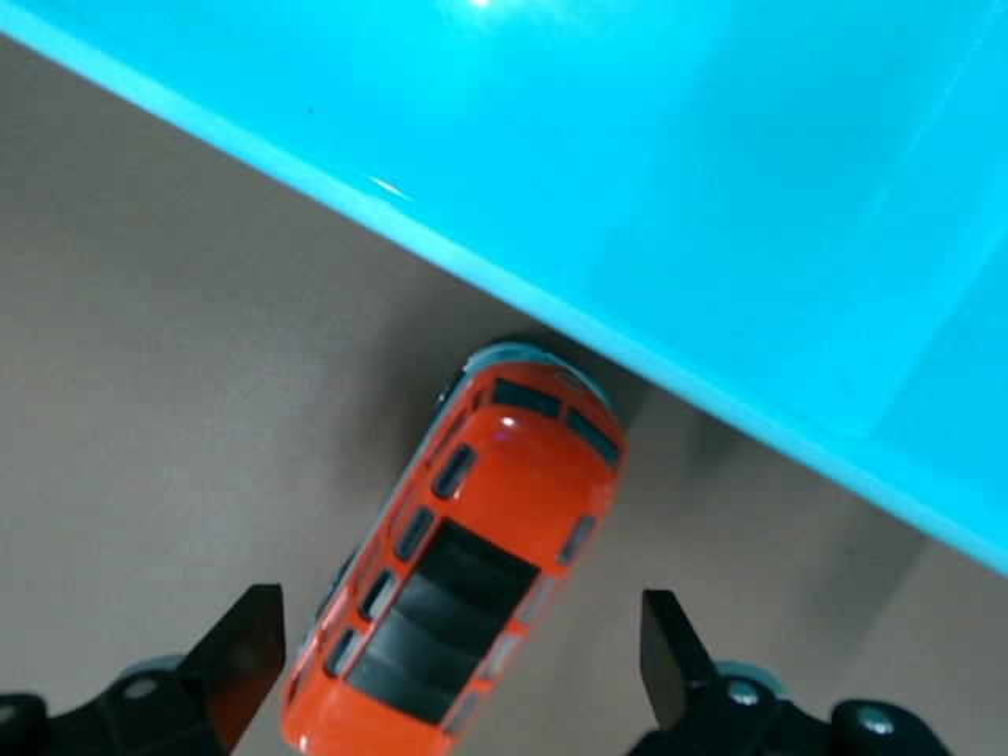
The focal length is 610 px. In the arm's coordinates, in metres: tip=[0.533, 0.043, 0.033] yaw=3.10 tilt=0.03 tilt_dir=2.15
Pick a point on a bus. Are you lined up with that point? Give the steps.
Bus: pixel (474, 544)
Where the gripper would land: (467, 602)
Error right in the picture ≈ 0.003 m
Error up in the picture ≈ 0.023 m
Picture right, in the arm's axes = (cos(yaw), sin(yaw)) = (cos(3.10), sin(3.10)) = (-0.999, 0.042)
Picture up, in the arm's axes = (-sin(yaw), cos(yaw)) = (-0.042, -0.999)
Move = error right · picture right + error up · picture up = 0.003 · (-0.999, 0.042) + 0.023 · (-0.042, -0.999) = (-0.004, -0.023) m
Goal = tip + move = (0.533, 0.043) + (-0.004, -0.023) = (0.529, 0.020) m
Distance to move = √((-0.004)² + (-0.023)²) = 0.023 m
Lined up (within 0.02 m)? 0.023 ≥ 0.02, so no
